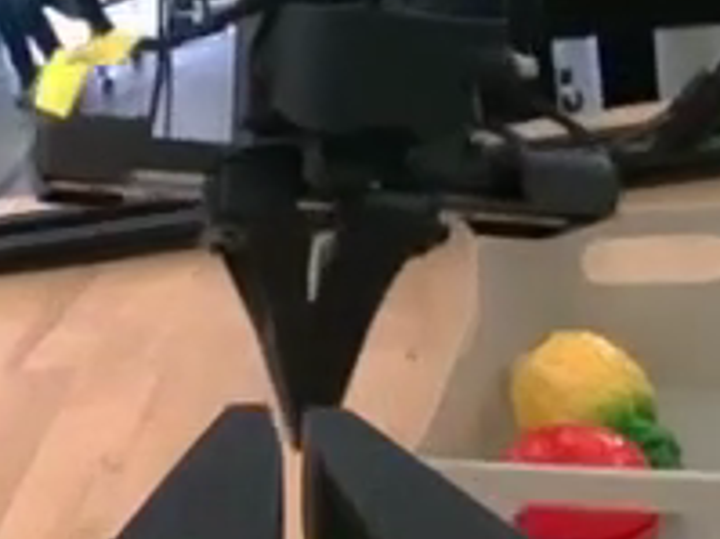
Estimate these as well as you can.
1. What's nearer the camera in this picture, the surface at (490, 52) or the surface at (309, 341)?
the surface at (490, 52)
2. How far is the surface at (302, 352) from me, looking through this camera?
0.37 m
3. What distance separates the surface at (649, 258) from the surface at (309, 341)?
0.19 m
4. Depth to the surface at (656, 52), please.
1.07 m
